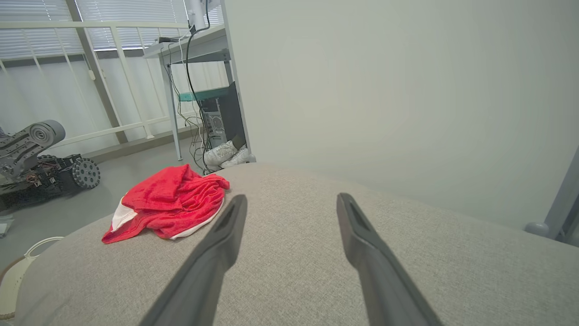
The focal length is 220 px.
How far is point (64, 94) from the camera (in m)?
1.73
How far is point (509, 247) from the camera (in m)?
0.24
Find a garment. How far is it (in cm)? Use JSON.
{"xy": [172, 204], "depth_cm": 33.9}
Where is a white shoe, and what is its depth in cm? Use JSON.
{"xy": [218, 154], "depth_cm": 129.7}
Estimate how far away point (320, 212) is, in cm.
32.7
